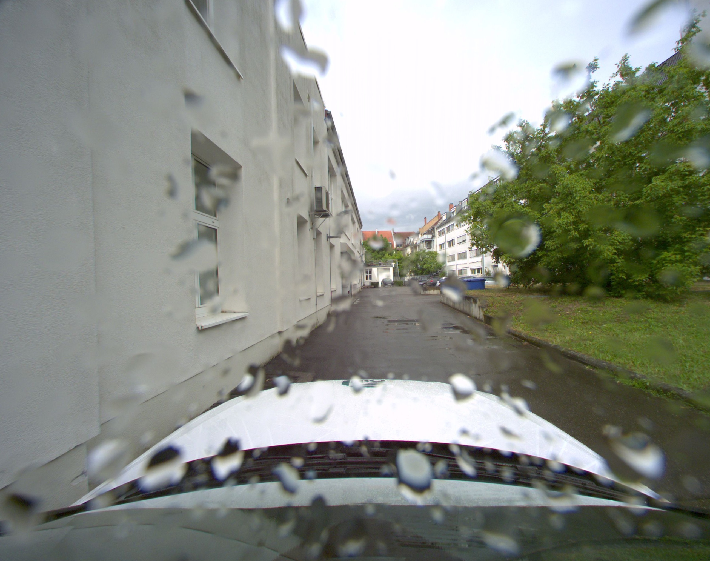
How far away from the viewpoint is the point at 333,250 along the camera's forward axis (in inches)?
555

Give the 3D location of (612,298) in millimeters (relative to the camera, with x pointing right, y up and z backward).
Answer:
(7796, -588, -8196)

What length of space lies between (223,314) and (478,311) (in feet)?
27.9

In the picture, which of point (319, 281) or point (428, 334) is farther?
point (319, 281)

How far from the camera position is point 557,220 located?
23.6ft

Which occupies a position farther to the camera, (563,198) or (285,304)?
(563,198)

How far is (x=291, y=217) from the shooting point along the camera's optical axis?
623cm

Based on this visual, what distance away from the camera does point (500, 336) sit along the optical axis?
747 centimetres

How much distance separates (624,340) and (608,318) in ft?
5.36

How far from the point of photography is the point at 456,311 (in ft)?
38.7

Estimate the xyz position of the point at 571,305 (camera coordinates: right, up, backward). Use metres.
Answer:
(6.37, -0.78, -7.98)

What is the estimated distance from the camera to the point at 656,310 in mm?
6623

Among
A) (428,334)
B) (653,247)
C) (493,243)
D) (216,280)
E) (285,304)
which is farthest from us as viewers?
(493,243)

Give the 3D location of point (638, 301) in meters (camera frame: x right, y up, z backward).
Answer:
(7.93, -0.63, -7.55)

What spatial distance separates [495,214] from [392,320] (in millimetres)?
6196

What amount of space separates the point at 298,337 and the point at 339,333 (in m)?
1.35

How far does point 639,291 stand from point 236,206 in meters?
11.0

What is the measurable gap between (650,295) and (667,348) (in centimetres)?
434

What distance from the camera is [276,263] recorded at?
5436mm

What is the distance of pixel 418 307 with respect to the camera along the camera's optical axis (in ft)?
45.1

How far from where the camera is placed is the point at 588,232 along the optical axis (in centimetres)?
872

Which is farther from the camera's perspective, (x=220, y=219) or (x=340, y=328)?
(x=340, y=328)

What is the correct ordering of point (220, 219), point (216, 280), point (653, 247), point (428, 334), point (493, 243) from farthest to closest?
point (493, 243)
point (653, 247)
point (428, 334)
point (220, 219)
point (216, 280)
